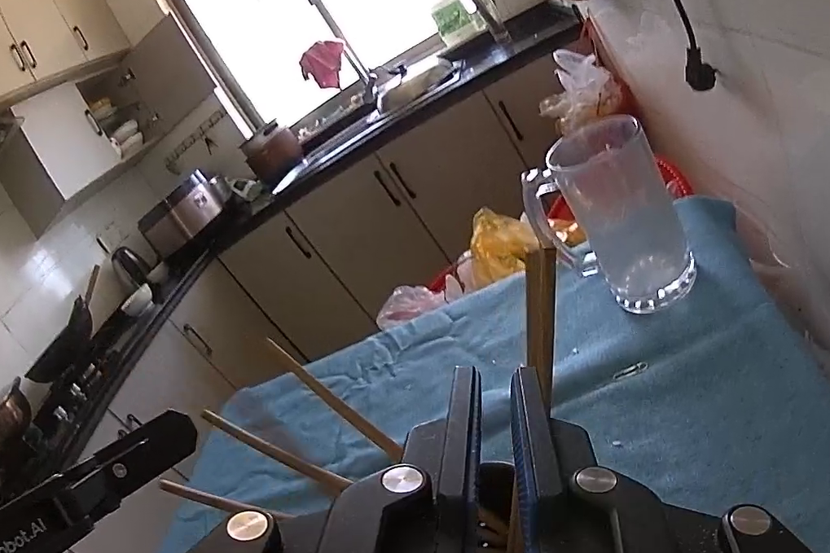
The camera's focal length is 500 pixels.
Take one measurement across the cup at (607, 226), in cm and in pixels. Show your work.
Actual size ≈ 16.6 cm
Edge pixels: (569, 135), (644, 313)
Size in the image = √((644 − 569)² + (313 − 135)²) = 193 px
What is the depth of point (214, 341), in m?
1.44
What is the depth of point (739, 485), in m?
0.25
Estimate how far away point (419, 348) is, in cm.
54.0
